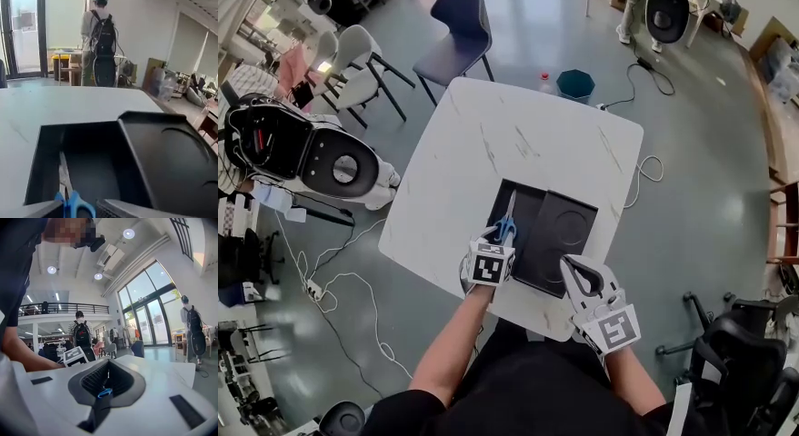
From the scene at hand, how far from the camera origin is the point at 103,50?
1.657 meters

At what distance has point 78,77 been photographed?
8.054ft

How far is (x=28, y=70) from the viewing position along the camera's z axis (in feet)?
9.610

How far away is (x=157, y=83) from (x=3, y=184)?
396.7cm

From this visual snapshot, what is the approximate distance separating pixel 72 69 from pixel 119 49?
1517mm

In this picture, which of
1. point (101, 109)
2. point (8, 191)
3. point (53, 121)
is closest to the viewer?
point (8, 191)

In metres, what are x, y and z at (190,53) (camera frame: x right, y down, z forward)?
(2.824, -1.966, 4.259)

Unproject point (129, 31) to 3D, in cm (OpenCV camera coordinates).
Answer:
(56.7, -194.3, 318.6)

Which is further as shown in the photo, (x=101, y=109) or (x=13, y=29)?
(x=13, y=29)

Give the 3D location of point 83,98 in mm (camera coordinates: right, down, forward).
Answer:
(-87, -38, 435)

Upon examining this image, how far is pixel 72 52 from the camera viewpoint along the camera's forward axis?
205.7cm

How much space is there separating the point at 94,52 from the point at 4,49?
242.5cm

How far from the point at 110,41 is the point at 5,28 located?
8.308 feet

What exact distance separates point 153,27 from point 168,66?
1334 mm

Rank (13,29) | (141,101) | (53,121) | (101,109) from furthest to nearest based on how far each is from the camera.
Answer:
(13,29), (141,101), (101,109), (53,121)

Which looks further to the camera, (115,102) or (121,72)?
(121,72)

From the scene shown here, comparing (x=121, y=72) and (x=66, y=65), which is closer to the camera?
(x=66, y=65)

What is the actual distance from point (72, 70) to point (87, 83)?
0.682 metres

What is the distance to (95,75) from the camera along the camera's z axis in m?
1.802

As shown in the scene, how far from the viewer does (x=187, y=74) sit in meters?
4.661

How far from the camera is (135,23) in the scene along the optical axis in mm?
3129

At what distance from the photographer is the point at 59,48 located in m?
2.958

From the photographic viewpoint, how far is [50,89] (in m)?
0.475
